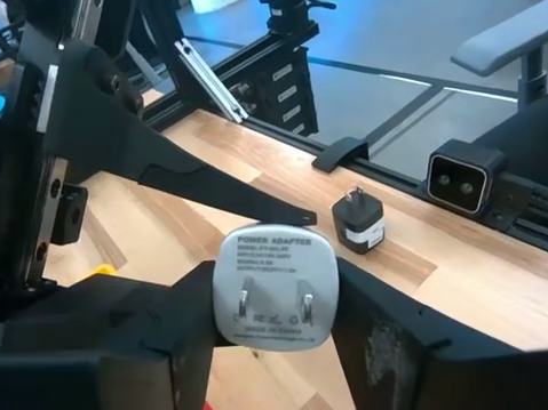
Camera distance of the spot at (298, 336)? 0.09 m.
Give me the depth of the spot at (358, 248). 0.31 m.
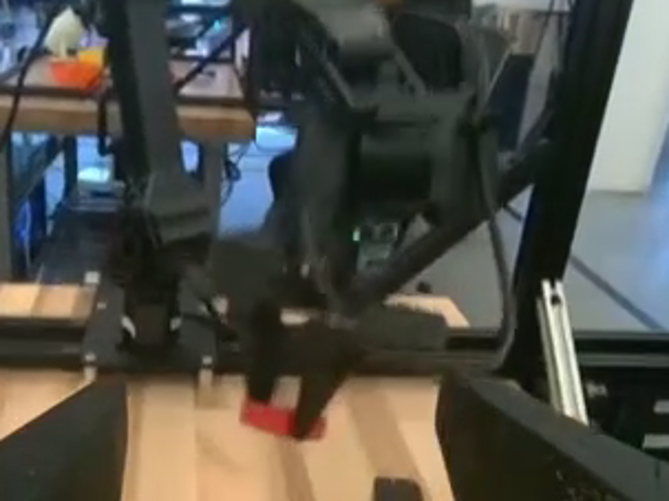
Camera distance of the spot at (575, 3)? 0.62 m.
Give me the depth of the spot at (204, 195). 0.63 m.
